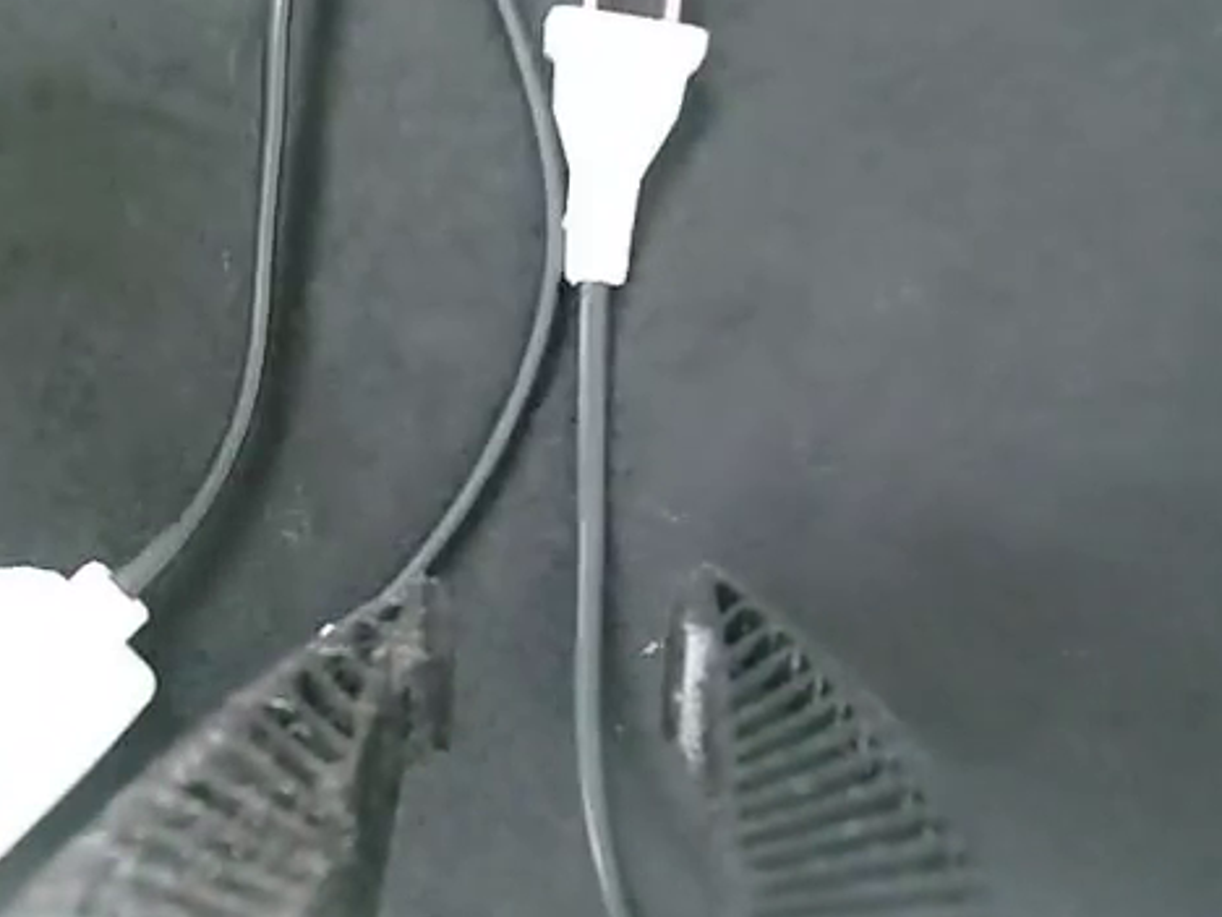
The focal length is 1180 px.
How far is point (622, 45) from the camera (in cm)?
17.5
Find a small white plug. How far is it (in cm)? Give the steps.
Pixel: (622, 64)
Opposite edges: (554, 99), (682, 99)
Size in the image = 682 - 554 = 128 px
Physical size ~ 1.9 cm
Distance from the camera = focal length * physical size / size in the image = 1180 * 1.9 / 128 = 17.5 cm
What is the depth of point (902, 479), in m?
0.181
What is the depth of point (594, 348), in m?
0.181
